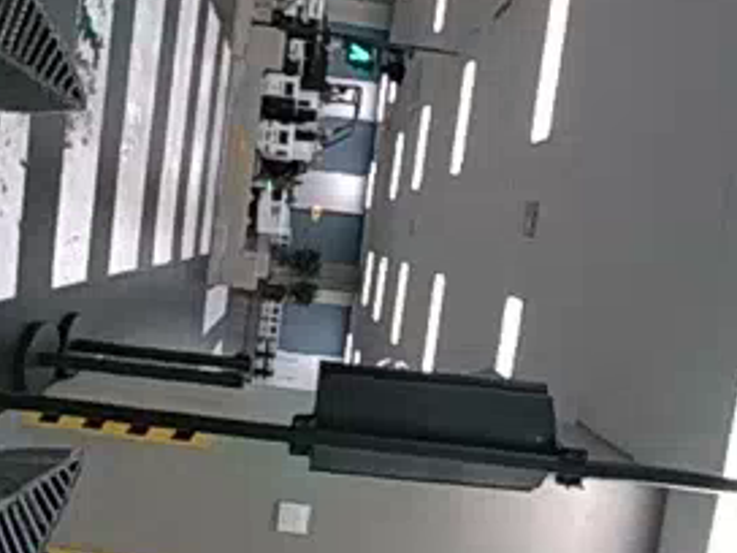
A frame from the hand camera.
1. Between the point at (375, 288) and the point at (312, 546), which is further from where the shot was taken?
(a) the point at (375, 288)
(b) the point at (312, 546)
(a)
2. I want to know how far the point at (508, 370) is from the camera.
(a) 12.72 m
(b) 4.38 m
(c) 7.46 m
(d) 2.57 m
(b)
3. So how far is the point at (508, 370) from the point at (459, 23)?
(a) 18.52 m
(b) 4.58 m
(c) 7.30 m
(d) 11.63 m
(b)
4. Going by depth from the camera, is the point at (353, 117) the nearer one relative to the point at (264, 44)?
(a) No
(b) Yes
(a)
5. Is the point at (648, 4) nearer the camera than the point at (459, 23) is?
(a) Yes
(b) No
(a)
